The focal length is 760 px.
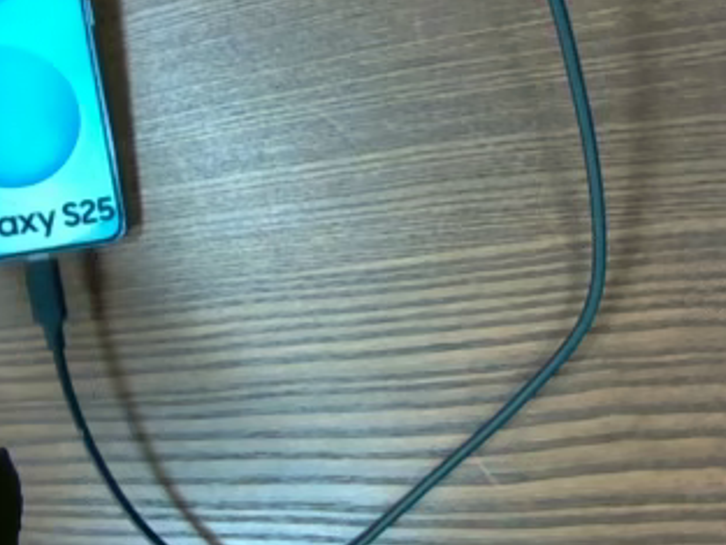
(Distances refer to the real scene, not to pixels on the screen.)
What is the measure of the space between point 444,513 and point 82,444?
0.498 feet

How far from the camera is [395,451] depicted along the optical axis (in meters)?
0.257

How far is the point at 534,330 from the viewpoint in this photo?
0.763 ft

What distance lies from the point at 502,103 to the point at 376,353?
9.2 centimetres

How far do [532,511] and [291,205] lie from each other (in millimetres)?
127

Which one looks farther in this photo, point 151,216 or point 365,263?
point 151,216

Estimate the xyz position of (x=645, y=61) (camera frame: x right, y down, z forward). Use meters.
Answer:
(0.081, -0.060, 0.209)

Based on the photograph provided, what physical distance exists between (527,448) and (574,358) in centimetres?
3.3

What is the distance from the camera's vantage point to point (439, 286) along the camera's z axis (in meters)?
0.243

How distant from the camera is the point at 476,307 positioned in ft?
0.783

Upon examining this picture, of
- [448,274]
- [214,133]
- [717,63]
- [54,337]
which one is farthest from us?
[54,337]

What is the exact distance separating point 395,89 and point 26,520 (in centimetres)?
24.2

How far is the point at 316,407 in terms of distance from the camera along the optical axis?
26.6cm

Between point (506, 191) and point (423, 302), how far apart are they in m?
0.045

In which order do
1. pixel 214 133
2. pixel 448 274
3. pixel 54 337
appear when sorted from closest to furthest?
pixel 448 274, pixel 214 133, pixel 54 337

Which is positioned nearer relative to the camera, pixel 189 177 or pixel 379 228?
pixel 379 228

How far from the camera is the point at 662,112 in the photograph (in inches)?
8.24

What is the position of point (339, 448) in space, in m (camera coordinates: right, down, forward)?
(-0.008, 0.061, 0.265)

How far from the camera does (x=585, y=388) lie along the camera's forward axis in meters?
0.229

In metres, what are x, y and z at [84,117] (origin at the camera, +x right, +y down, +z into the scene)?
(-0.102, -0.057, 0.274)

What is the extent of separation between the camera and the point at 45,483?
0.321 m

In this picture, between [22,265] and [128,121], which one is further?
[22,265]

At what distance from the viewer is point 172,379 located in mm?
288
